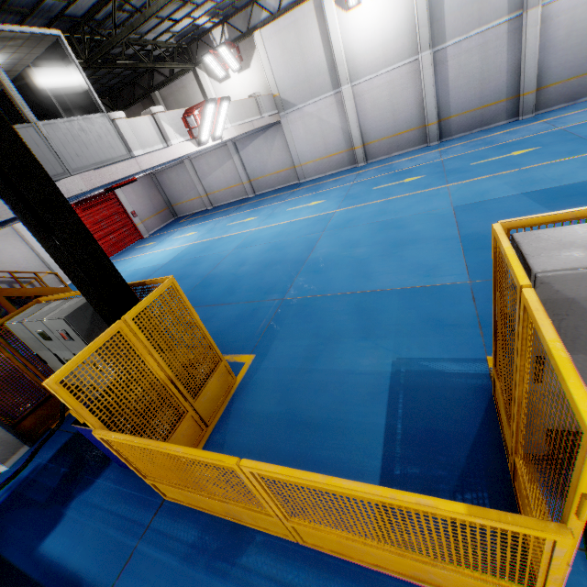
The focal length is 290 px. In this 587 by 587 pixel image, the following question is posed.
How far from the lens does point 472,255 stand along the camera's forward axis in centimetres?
617

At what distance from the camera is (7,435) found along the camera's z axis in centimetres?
546

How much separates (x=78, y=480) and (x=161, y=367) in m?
2.62

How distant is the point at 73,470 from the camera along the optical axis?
4.89 meters

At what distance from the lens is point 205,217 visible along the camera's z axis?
20.4m

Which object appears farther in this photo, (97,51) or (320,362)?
(97,51)

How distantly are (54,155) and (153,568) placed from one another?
830cm

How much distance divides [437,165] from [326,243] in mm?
6996

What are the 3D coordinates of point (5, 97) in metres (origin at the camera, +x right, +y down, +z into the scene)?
(-14.46, -9.81, 14.71)

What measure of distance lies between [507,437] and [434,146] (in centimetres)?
1633

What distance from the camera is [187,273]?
37.7 feet

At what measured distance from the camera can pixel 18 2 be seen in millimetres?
8914

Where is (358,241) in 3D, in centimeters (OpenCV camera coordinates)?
(191, -153, 866)

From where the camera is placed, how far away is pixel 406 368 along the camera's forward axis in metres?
4.36

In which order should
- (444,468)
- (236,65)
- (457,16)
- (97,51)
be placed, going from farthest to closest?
(236,65) → (457,16) → (97,51) → (444,468)

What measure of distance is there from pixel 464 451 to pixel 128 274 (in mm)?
15251

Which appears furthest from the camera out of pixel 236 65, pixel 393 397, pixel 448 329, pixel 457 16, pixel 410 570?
pixel 236 65

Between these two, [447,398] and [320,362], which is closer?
[447,398]

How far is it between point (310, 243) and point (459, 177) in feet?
19.0

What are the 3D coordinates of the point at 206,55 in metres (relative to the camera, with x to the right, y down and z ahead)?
(-4.70, -12.92, 15.93)

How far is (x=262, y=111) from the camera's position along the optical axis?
1578cm

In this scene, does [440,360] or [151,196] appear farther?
[151,196]

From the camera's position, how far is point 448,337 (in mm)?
4566
